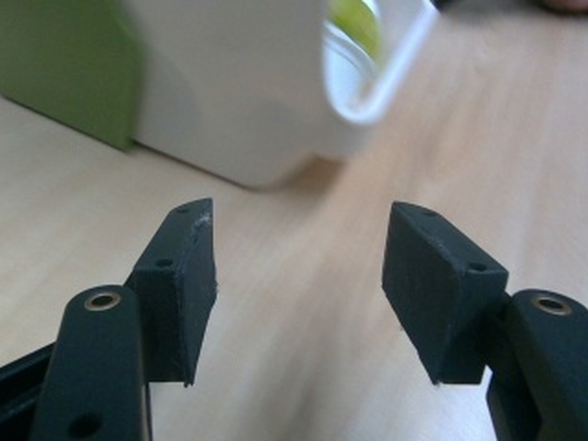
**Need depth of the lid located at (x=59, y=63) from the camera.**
I'd estimate 7.5 inches.

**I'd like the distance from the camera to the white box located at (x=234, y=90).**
Roughly 6.2 inches.

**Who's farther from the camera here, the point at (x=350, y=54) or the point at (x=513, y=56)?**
That would be the point at (x=513, y=56).

